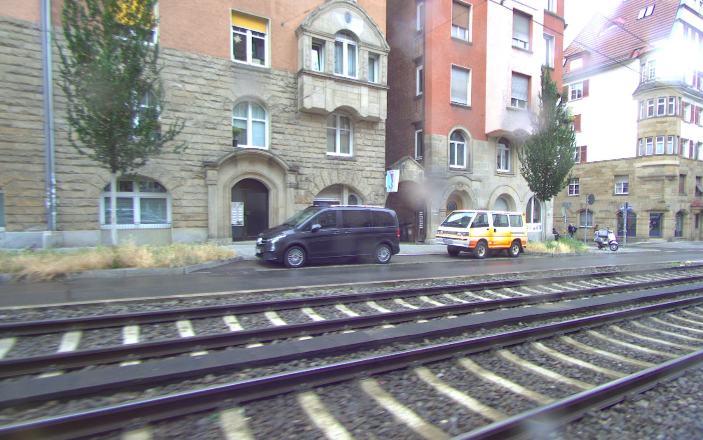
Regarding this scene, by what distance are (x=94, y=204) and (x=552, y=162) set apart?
19913 millimetres

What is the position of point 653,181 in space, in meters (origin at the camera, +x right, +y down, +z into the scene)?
(27.29, -3.36, 34.16)

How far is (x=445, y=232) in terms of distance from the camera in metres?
15.8

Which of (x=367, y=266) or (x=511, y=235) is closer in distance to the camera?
(x=367, y=266)

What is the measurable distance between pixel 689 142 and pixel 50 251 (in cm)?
4904

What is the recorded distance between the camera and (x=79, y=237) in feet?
42.1

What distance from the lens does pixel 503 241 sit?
54.0 ft

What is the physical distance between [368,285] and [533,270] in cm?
585

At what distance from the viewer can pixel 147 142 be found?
11083 mm

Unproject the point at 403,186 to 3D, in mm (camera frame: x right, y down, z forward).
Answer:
(3045, -1850, 22199)

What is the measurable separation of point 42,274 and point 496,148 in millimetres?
24396

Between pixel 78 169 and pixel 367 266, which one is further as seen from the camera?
pixel 78 169

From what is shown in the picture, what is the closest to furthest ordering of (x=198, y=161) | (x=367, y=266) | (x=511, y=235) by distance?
(x=367, y=266), (x=198, y=161), (x=511, y=235)

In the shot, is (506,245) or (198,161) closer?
(198,161)

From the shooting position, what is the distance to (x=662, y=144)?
33.6 metres

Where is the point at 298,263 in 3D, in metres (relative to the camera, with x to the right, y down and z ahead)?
(-1.60, 1.27, 11.62)

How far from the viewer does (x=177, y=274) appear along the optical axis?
32.3ft

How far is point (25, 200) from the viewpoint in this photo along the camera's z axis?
12130mm

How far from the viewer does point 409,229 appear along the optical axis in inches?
829

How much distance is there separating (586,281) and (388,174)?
10184mm

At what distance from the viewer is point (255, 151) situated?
1560 centimetres

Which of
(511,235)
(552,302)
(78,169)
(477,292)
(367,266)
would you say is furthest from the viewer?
(511,235)

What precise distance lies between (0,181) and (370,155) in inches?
528
